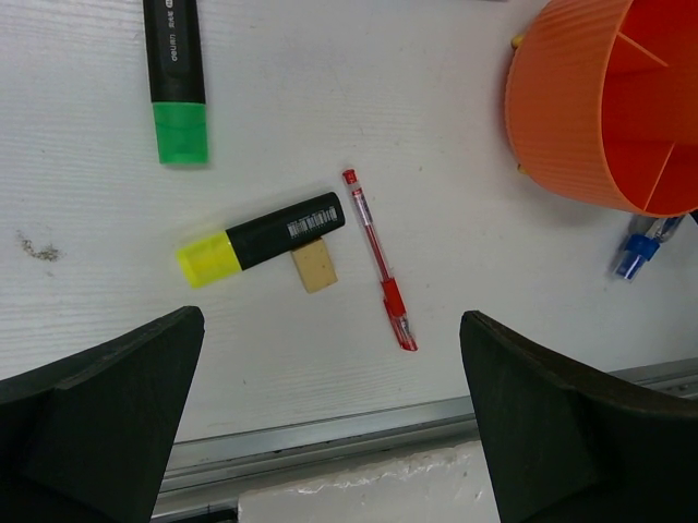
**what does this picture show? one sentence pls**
It shows a white surface with highlighters, a red pen, a small tan block and an orange divided container, seen from above between two dark gripper fingers.

**Could you check which is nearer to the camera, the surface at (68, 417) or the surface at (616, 147)?**
surface at (68, 417)

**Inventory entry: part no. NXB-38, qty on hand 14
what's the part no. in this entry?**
The part number is NXB-38.

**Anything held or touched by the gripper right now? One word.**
Nothing

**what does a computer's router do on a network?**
A router forwards data packets between different networks, such as a home network and the internet.

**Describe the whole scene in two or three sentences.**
Two dark gripper fingers reach in from the bottom corners over a white surface with a metal strip along its lower edge. Two highlighters, one with a green cap and one with a yellow cap, lie on it with a small tan block and a red pen. An orange container with dividers inside is at the top right, with a blue-and-clear item beside it.

**When you look at this photo, can you tell me which of the two, the surface at (603, 24) or the tan eraser at (314, 264), is positioned farther away from the camera that took it?**
tan eraser at (314, 264)

**What's the depth of the green-capped highlighter at (175, 75) in this frame in centimeters? Roughly is fine.**
22

**From this vantage point, how far off is the red pen at (380, 258) in centimeters? Roughly is fine.**
30

